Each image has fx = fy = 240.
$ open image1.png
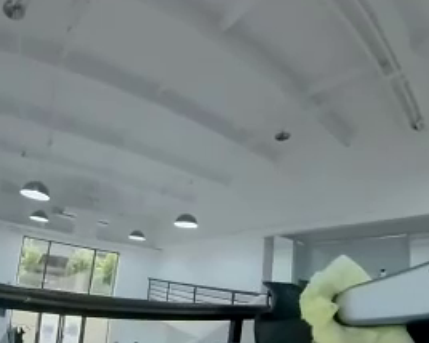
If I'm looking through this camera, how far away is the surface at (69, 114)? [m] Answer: About 3.85 m
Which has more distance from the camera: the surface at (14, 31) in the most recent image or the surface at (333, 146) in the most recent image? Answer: The surface at (333, 146) in the most recent image
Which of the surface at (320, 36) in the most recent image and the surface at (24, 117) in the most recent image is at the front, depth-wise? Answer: The surface at (320, 36) in the most recent image
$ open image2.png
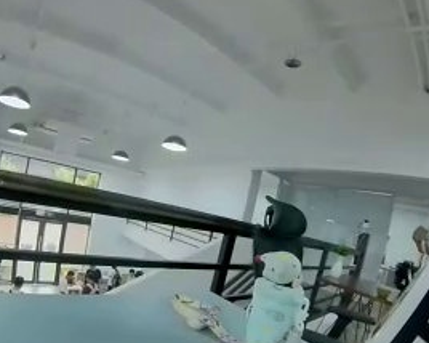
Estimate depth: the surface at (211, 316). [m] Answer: About 0.50 m
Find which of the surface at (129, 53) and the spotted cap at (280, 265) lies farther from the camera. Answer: The surface at (129, 53)
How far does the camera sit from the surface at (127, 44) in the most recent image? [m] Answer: About 3.96 m
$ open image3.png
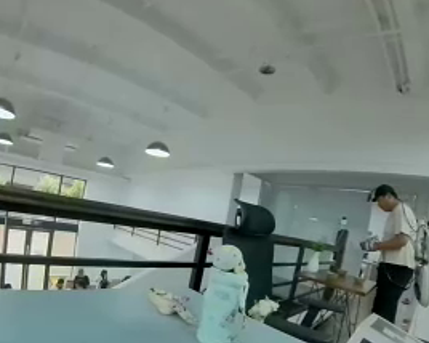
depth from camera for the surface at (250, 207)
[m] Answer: About 1.18 m
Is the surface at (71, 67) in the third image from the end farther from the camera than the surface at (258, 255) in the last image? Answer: Yes
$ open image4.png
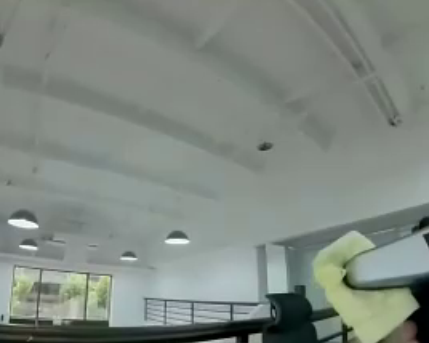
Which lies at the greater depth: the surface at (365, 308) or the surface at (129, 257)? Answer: The surface at (129, 257)
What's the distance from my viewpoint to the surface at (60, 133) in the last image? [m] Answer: About 3.64 m
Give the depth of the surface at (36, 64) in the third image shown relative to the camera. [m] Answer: About 3.86 m
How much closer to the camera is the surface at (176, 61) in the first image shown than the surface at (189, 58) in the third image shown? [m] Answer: 0.95 m
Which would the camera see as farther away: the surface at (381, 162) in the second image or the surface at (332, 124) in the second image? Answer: The surface at (332, 124) in the second image
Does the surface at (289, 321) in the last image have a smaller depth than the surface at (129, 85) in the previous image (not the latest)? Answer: Yes
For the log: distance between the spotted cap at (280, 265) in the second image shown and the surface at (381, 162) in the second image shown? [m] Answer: About 4.08 m
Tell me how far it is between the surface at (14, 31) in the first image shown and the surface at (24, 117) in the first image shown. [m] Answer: About 1.75 m
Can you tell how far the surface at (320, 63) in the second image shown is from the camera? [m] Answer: About 3.81 m
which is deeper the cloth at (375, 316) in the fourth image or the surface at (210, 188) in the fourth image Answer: The surface at (210, 188) in the fourth image
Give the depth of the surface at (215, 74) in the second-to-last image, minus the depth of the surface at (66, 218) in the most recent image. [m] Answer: -1.01 m
